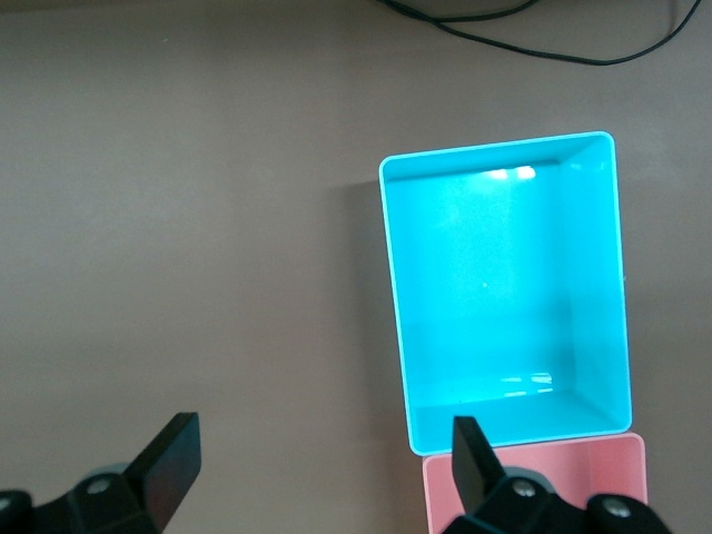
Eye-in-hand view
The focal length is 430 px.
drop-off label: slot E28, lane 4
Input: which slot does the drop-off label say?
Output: The label says slot E28.
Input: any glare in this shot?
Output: Yes, small bright reflections on the glossy plastic.
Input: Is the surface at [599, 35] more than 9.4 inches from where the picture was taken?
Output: yes
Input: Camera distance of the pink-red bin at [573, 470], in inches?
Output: 22.0 inches
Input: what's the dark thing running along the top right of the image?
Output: It's a thin black cable.
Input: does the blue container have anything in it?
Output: No, the blue container is empty.
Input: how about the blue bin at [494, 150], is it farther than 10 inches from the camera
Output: yes
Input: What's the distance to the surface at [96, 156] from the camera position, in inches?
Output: 21.1 inches
